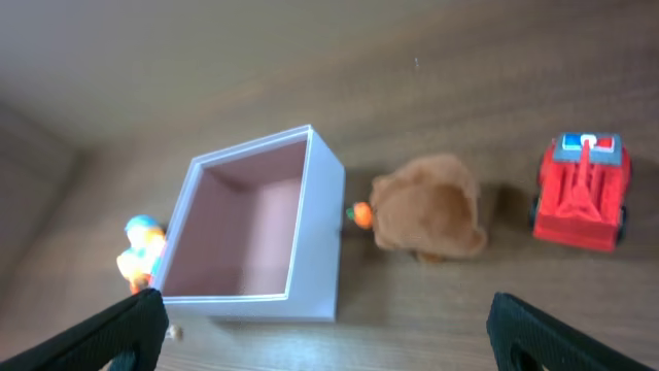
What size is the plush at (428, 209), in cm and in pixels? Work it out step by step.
Physical size ≈ 9.4 cm
Endpoints: (373, 219), (477, 202)
Size in the image = √((477 − 373)² + (219 − 202)²) = 105 px
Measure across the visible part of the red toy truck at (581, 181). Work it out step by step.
Physical size ≈ 8.6 cm
Endpoints: (574, 246), (587, 133)
Size in the image = √((587 − 574)² + (246 − 133)²) = 114 px
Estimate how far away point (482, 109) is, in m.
0.39
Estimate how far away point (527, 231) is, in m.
0.30
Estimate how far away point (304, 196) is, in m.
0.34
